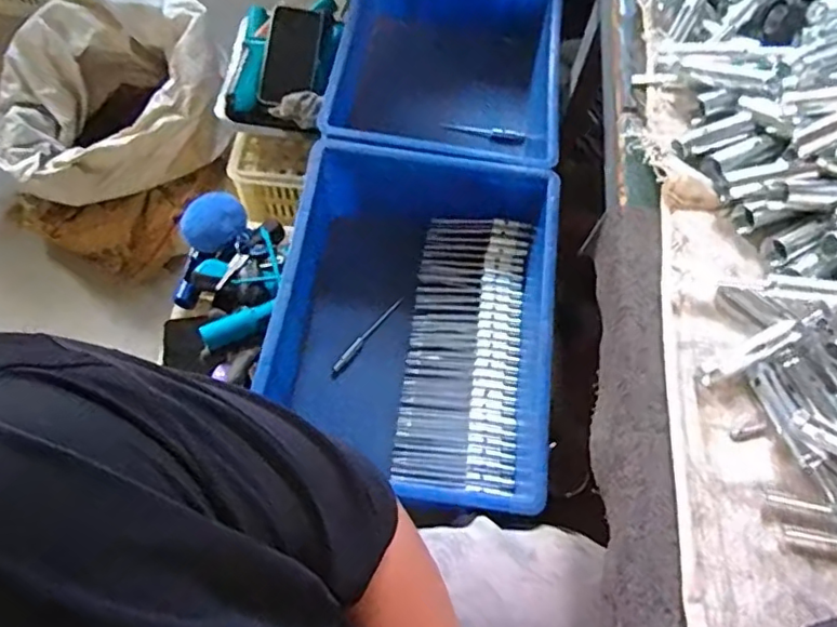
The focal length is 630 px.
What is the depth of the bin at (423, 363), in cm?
73.5
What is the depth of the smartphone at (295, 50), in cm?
93.6
